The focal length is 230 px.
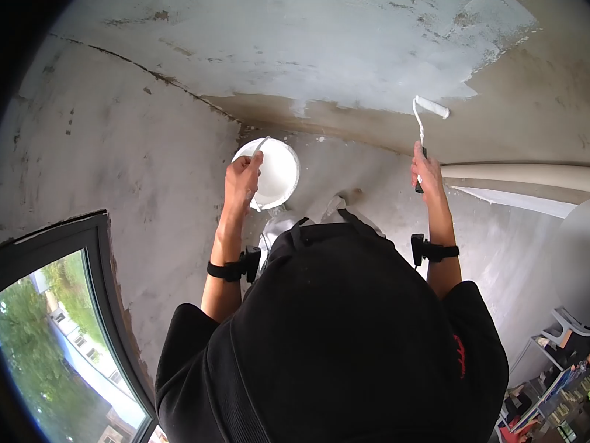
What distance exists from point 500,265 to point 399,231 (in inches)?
44.63

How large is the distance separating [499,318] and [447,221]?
2365 millimetres

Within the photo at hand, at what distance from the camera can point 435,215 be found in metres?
0.400

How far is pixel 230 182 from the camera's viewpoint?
40.0 cm

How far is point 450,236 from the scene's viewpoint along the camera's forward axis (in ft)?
1.272

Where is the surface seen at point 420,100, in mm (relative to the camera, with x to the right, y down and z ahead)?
(327, -341, 486)

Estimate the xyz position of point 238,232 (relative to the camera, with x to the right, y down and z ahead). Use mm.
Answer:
(-102, 19, 399)

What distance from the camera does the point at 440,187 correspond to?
1.307ft

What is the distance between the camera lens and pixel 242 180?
1.282 feet

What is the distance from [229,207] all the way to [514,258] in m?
2.350

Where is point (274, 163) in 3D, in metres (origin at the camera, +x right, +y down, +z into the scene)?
(-0.065, -0.175, 0.675)

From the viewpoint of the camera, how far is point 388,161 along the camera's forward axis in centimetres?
136.5

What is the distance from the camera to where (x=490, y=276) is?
1396mm

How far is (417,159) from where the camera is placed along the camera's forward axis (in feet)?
1.409

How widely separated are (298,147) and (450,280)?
50.35 inches

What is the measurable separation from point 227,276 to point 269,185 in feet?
1.231

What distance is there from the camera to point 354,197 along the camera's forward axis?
4.717ft
